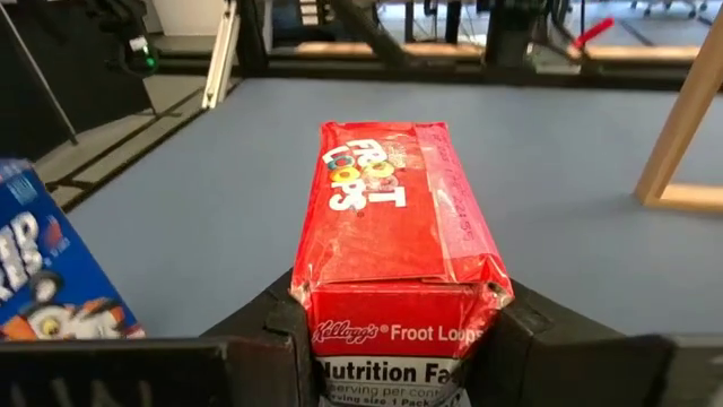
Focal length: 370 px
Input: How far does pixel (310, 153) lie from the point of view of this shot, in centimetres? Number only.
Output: 36.6
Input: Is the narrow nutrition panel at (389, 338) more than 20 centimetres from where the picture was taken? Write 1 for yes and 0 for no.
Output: 0
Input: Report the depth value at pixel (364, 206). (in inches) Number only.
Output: 3.3
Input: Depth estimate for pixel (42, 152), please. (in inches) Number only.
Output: 84.8
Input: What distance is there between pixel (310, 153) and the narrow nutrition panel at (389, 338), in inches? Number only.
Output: 12.2
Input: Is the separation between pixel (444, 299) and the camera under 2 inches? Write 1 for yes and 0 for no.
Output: 0
